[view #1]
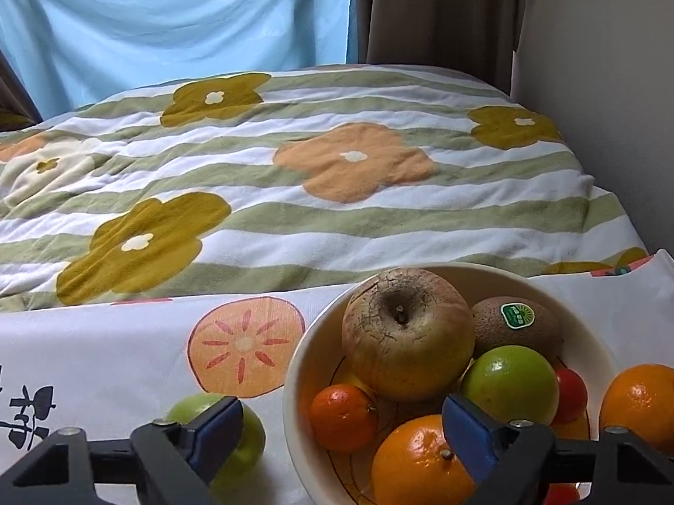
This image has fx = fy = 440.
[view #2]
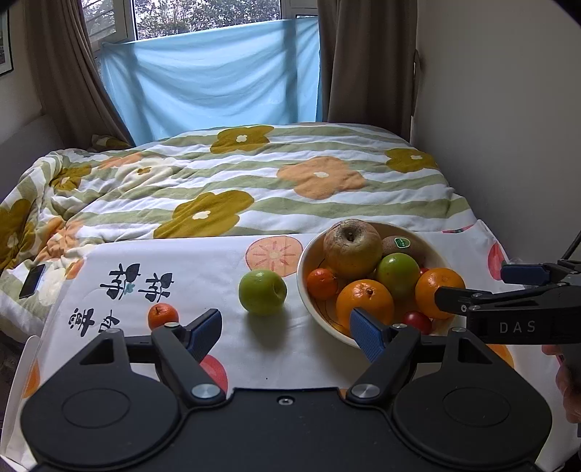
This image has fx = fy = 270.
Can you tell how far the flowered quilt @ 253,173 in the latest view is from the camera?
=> 905 mm from the camera.
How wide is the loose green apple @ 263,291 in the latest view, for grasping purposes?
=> 54 mm, roughly.
